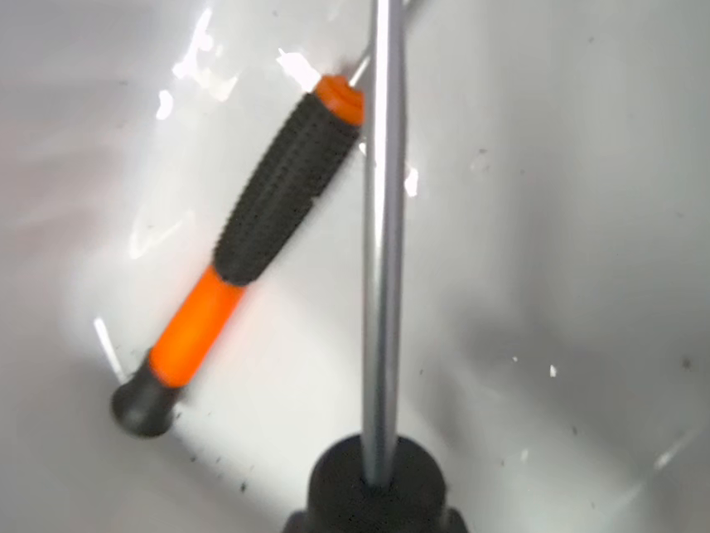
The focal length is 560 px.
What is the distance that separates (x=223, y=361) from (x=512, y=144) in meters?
0.083

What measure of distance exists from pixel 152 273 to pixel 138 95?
40 mm

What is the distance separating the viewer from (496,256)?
120 mm

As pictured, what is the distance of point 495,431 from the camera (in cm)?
13.3

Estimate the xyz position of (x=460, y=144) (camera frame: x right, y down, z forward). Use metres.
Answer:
(0.022, -0.024, 0.113)

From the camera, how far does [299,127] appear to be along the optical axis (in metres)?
0.108

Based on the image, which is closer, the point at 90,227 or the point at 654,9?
the point at 654,9

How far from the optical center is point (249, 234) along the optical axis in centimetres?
11.7

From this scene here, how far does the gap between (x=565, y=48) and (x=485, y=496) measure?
97mm

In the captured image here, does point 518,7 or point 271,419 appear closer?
point 518,7

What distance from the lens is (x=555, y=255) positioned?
0.118m

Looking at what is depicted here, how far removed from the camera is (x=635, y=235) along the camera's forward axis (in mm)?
114

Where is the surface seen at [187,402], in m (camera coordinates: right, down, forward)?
(-0.042, 0.032, 0.145)

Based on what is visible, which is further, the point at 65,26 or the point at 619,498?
the point at 619,498

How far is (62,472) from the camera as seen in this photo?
13.0 cm

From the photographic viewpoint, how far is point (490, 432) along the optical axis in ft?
0.437

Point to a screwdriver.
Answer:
(383,160)

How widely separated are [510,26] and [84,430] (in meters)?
0.127
